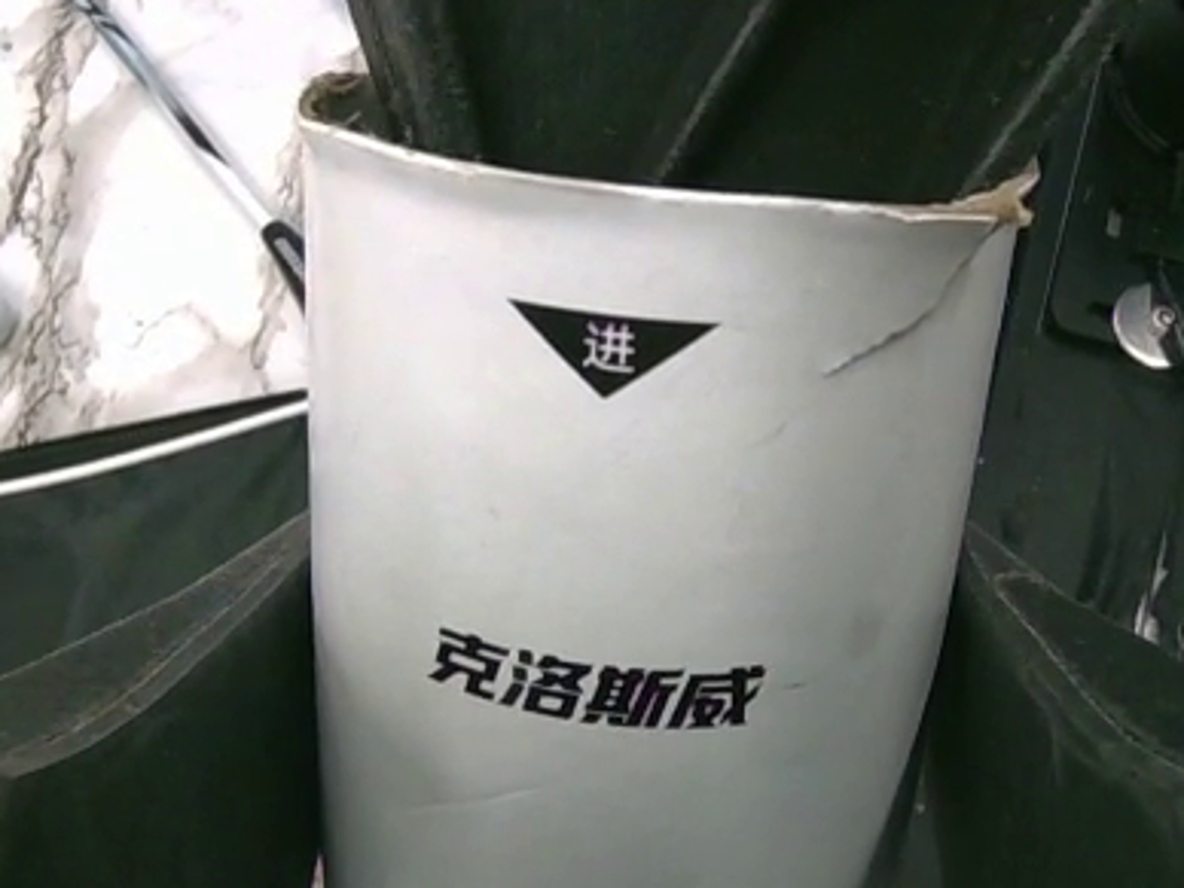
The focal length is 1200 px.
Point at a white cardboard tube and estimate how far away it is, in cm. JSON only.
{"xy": [648, 437], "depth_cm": 8.9}
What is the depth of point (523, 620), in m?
0.09
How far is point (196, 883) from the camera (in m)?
0.10
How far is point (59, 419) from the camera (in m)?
0.39
